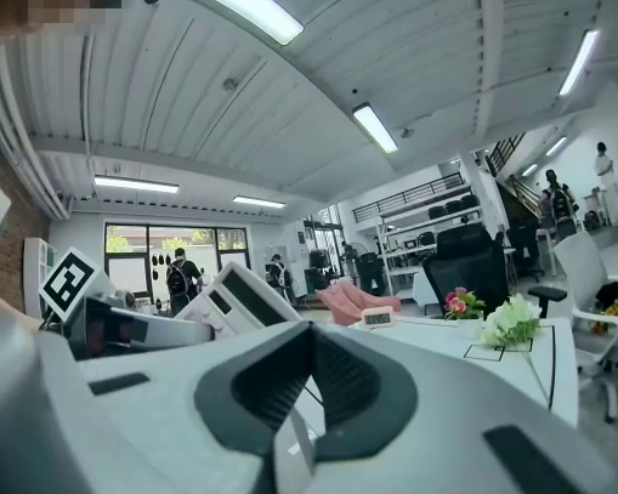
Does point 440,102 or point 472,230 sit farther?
point 440,102

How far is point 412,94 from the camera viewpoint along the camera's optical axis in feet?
5.414

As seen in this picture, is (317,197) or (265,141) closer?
(265,141)

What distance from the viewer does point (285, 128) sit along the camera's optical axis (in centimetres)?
205.6

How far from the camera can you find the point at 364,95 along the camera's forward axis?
5.499 feet

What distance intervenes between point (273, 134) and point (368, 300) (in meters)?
2.347

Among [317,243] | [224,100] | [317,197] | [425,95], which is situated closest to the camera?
[224,100]

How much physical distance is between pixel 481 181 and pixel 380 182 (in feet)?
6.688

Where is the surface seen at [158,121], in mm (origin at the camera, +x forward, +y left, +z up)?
(1428, 1674, 1340)

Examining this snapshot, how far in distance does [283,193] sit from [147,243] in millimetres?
3136

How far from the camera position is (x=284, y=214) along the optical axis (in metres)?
4.993

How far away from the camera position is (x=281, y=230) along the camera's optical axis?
5090mm

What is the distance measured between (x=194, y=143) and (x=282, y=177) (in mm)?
1685

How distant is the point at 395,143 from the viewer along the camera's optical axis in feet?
7.129

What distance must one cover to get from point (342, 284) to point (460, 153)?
3.368 meters

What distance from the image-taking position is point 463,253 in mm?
864

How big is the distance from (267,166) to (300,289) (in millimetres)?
3257

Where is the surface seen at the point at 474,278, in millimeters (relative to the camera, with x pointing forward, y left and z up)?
(812, -920, -191)

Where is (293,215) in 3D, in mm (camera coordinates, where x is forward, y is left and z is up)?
(4913, 434, 855)

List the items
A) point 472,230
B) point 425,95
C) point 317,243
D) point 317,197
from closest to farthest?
point 472,230
point 425,95
point 317,197
point 317,243

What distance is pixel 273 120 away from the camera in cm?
190.1

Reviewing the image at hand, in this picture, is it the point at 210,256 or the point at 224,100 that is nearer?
the point at 224,100

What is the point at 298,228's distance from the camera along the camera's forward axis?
525.4cm
